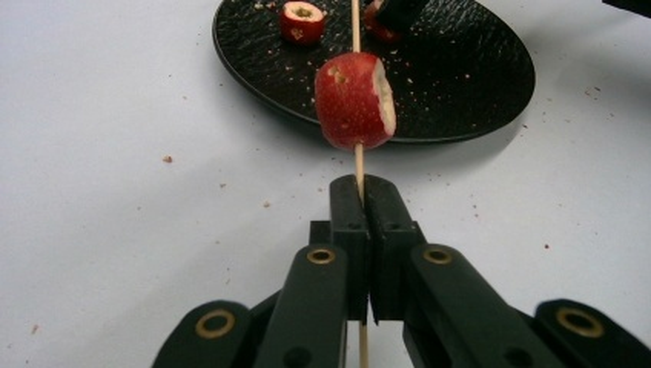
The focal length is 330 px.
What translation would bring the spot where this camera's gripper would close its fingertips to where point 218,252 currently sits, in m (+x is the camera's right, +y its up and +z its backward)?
(-0.055, -0.021, -0.026)

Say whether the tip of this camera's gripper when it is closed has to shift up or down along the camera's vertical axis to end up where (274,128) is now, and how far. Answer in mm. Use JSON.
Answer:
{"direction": "up", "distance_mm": 39}

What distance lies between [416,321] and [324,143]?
0.13 m

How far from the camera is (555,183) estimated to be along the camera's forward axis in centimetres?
18.5

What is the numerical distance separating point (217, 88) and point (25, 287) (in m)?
0.13

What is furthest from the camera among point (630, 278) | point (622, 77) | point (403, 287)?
point (622, 77)

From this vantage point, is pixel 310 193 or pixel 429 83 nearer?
pixel 310 193

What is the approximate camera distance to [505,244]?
0.16m

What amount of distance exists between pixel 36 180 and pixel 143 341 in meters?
0.10

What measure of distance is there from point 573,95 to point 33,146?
33.4cm

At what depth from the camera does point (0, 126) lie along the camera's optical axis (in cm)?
16.7

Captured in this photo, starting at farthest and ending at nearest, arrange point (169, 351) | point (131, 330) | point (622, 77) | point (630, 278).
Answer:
1. point (622, 77)
2. point (630, 278)
3. point (131, 330)
4. point (169, 351)

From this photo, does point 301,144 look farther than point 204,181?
Yes

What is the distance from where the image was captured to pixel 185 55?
21.7 centimetres

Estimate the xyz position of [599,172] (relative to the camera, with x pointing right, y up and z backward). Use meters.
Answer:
(0.160, 0.007, -0.193)

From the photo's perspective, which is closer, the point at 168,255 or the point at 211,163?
the point at 168,255

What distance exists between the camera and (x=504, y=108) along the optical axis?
0.19m

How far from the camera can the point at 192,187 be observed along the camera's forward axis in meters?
0.16

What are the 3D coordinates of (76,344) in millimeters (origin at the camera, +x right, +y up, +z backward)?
(-86, -55, -114)

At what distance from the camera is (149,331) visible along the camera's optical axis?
0.12 metres

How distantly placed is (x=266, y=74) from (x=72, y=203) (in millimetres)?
113

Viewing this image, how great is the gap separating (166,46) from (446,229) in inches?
8.20

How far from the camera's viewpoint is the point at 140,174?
0.16 meters

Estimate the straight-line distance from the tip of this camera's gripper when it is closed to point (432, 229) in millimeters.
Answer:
62

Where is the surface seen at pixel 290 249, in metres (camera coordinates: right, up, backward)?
(-0.015, -0.028, -0.144)

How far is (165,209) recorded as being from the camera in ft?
0.49

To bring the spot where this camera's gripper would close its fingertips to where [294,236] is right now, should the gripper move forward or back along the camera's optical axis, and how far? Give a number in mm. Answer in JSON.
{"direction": "forward", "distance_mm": 34}
